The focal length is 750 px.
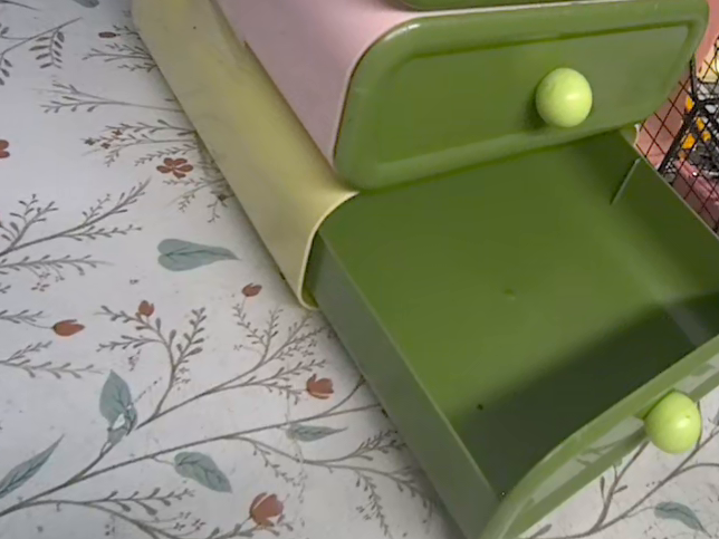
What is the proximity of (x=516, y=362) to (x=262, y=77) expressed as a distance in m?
0.16

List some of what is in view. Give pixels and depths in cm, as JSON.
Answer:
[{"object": "bottom drawer", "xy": [529, 308], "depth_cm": 36.7}]

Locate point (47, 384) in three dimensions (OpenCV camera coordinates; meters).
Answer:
(-0.107, 0.038, 0.316)

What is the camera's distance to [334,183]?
30.0 centimetres

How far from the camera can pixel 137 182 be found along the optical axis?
389 millimetres

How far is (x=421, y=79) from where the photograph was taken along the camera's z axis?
266 mm

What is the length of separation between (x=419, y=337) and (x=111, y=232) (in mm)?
140

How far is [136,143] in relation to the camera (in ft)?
1.32

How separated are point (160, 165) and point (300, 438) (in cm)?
15.5

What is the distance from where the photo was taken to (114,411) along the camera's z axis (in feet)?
1.03

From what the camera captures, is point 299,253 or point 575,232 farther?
point 575,232

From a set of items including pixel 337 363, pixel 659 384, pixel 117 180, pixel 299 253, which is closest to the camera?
pixel 659 384

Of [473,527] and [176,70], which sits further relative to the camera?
[176,70]

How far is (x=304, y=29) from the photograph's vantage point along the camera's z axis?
27.2 centimetres

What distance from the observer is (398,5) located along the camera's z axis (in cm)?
24.8

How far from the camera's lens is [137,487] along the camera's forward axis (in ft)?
0.97

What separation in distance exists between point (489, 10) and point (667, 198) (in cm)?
18.1

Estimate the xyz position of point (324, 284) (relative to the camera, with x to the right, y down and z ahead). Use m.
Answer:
(-0.011, 0.005, 0.320)
